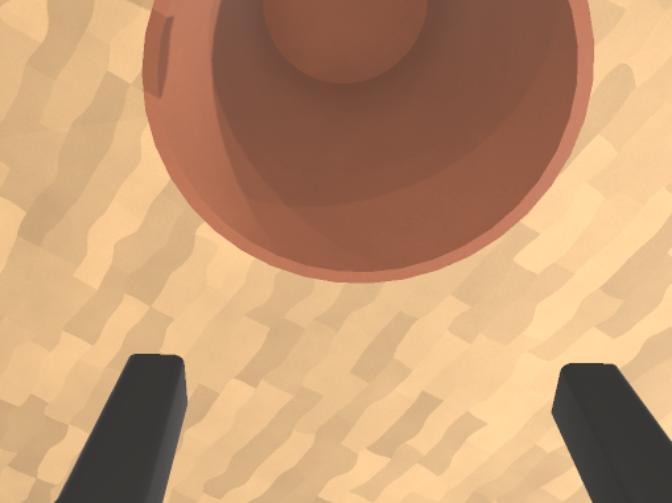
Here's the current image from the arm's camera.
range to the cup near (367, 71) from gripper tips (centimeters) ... 14.5
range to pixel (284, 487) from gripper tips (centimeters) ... 25.0
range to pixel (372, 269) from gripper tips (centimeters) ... 4.3
